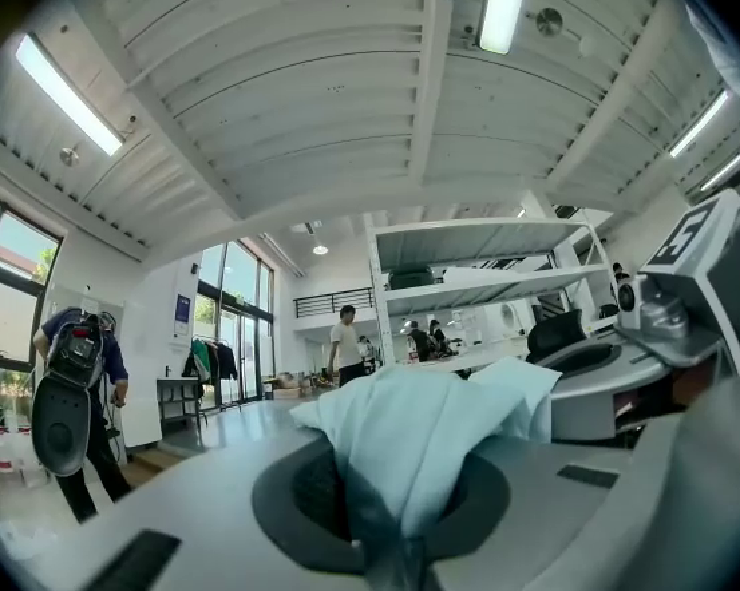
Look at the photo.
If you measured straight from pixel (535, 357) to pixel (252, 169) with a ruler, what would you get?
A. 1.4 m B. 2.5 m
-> B. 2.5 m
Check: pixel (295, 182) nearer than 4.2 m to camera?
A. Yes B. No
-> A. Yes
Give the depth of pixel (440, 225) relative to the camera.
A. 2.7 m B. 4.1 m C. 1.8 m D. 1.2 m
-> D. 1.2 m
